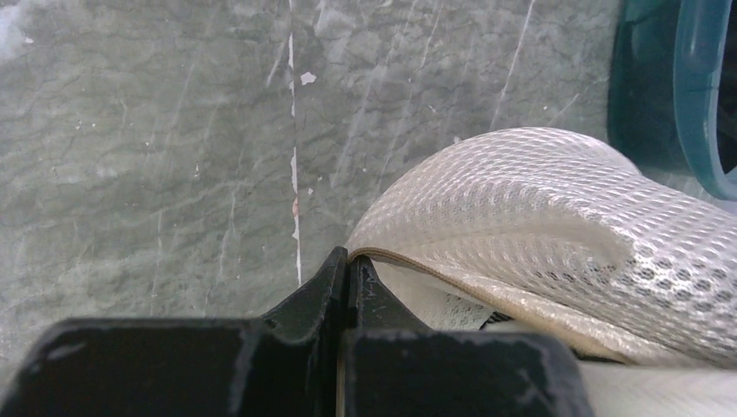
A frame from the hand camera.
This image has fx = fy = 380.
Sideways, where's the teal bin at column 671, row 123 compared to the fingertips?
24.6 centimeters right.
how much further does the gripper need to advance to be level with the teal bin
16.2 centimeters.
